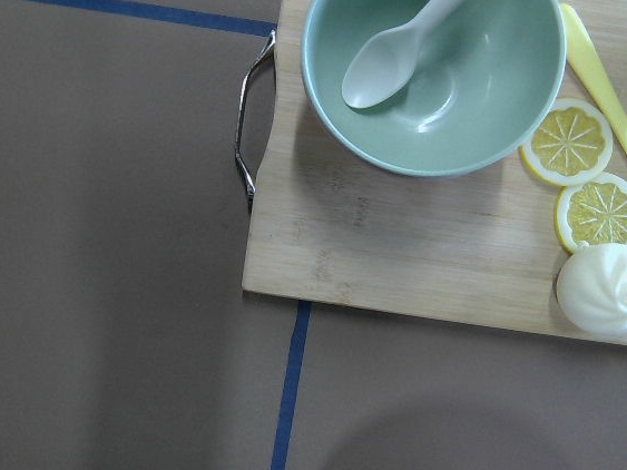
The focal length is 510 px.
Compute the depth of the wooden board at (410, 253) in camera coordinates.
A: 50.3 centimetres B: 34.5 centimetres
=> B: 34.5 centimetres
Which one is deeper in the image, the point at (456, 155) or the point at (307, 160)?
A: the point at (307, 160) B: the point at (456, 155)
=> A: the point at (307, 160)
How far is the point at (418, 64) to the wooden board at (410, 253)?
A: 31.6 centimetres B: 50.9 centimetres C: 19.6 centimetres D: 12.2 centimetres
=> D: 12.2 centimetres
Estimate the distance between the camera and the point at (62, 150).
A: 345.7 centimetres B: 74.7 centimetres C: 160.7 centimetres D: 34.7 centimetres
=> D: 34.7 centimetres
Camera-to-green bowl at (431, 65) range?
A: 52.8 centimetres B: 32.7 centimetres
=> B: 32.7 centimetres
